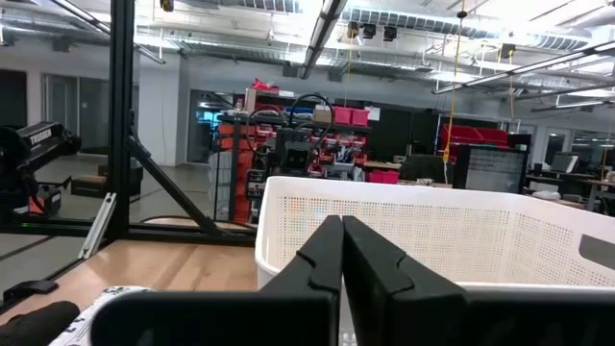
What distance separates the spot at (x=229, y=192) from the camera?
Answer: Looks like 244.5cm.
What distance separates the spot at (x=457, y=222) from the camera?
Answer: Looks like 42.1cm.
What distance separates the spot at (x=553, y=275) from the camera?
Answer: Looks like 36.8cm.
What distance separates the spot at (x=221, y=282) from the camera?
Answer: Looks like 55.5cm.
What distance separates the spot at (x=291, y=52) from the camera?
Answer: Looks like 425.4cm.
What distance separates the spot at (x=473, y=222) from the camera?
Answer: Looks like 42.3cm.
